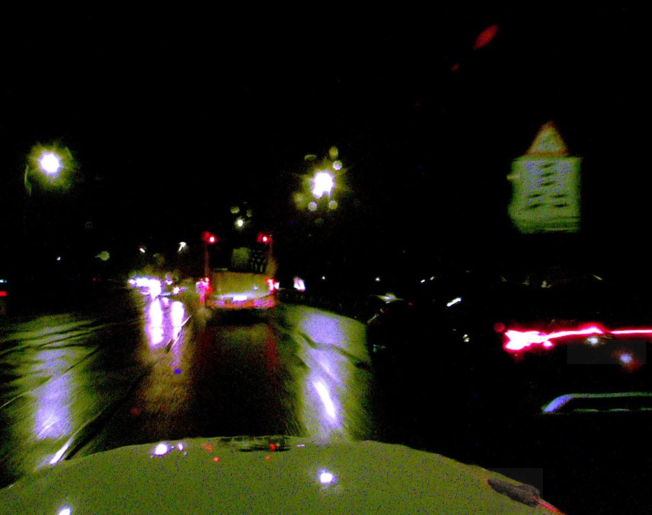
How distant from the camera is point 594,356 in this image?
388 centimetres

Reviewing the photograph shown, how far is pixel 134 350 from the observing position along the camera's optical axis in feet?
27.7

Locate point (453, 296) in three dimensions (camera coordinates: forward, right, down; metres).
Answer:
(5.21, 1.39, 0.43)

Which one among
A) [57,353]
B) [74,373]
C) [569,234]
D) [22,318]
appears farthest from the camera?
[22,318]

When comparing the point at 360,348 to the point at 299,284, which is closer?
the point at 360,348

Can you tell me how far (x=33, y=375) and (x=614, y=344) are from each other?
7.14 metres

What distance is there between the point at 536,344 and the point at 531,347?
0.15 feet

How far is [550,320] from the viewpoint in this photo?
3.80 meters

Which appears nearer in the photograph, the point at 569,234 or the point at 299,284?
the point at 569,234

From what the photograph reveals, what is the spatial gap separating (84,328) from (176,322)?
115 inches

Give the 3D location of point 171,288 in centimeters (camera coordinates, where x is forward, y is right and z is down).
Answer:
(2881, -1065, 209)

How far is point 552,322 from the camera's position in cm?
385

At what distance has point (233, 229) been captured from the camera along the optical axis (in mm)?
14811

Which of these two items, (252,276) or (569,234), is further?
(252,276)

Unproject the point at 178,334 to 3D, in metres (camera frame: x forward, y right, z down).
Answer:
(10.92, -3.84, 1.99)

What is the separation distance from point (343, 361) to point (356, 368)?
0.44 metres

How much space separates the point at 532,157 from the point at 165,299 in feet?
79.7

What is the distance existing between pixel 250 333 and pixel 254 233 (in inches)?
134

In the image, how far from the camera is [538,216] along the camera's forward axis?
10.2 meters

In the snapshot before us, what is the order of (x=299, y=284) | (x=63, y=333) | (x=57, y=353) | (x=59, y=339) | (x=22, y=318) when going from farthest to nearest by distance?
1. (x=299, y=284)
2. (x=22, y=318)
3. (x=63, y=333)
4. (x=59, y=339)
5. (x=57, y=353)

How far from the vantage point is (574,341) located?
3.77m

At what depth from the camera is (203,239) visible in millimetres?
14599

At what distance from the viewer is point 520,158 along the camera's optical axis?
33.6 ft
